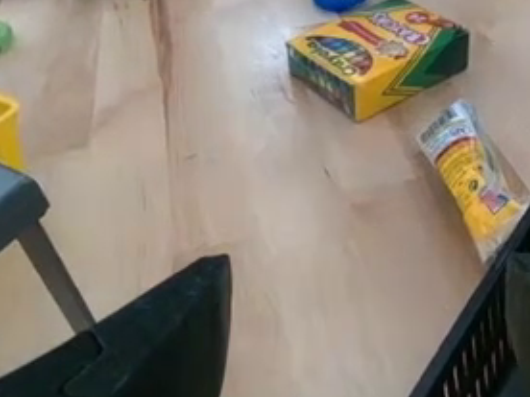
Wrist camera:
Can you tell me whether the yellow-and-green crayon box at pixel (381, 54) or the small packet is closer to the camera?
=> small packet
How far should the jaws open to grab the yellow-and-green crayon box at pixel (381, 54) in cm? A rough figure will do. Leave out the unit.
=> 10
How distant is the yellow-and-green crayon box at pixel (381, 54) from the small packet at pixel (457, 150) in cm? A rough figure will do. Leave out the unit.
=> 10
